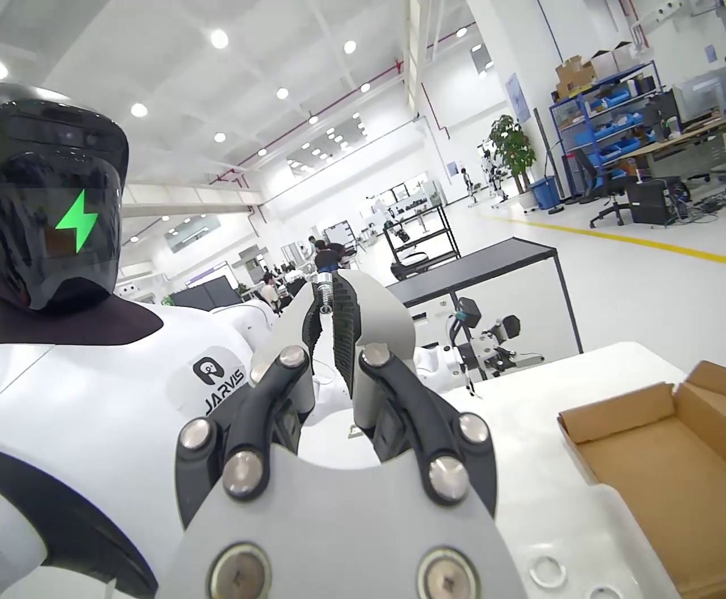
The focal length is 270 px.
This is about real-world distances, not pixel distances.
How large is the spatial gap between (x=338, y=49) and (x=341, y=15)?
61.2cm

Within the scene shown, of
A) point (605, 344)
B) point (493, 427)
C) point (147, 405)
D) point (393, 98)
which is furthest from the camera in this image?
point (393, 98)

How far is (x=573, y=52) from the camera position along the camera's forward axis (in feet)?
11.095

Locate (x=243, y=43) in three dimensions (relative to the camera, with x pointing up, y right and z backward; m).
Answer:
(3.414, -1.461, -3.622)

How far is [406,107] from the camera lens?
619.3 cm

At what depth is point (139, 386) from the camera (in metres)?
0.259

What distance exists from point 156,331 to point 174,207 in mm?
6331

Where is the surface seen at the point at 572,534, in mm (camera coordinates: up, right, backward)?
(-378, 346, -374)

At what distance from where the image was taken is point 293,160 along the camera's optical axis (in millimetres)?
6811

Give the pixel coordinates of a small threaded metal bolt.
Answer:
[325, 295]

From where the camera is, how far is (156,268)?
5994 mm

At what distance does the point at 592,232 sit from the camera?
312.2 cm

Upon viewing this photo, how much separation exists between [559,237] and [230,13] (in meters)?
5.045

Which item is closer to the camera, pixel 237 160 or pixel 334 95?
pixel 334 95

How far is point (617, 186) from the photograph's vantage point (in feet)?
10.800

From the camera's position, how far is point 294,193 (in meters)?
6.728

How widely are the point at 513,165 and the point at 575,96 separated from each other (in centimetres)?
136.0

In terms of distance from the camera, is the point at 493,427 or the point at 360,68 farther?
the point at 360,68
